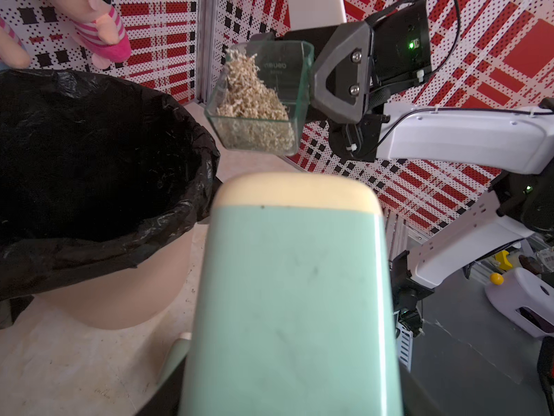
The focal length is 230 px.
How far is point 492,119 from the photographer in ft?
0.826

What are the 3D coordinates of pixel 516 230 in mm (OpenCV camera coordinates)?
(330, 28, 304)

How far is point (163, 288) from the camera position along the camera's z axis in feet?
1.162

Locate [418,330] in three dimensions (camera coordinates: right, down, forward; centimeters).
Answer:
(33.9, 27.4, 54.5)

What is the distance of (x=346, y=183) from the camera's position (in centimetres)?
7.0

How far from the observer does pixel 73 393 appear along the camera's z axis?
340 millimetres

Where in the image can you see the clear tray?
(290, 72)

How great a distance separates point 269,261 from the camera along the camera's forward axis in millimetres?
62

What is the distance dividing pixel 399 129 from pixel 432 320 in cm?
52.8

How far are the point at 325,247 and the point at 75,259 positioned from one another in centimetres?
19.5

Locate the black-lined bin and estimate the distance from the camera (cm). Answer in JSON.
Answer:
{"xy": [60, 150], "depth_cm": 31.3}

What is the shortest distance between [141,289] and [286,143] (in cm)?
27.8

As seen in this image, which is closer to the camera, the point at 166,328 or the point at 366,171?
the point at 166,328

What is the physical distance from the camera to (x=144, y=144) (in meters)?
0.346

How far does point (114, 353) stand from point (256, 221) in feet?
1.465

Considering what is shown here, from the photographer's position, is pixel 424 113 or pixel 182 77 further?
pixel 182 77

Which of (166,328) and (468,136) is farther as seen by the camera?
(166,328)

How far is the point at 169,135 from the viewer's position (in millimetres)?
327

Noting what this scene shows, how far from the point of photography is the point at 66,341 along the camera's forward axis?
0.368 m
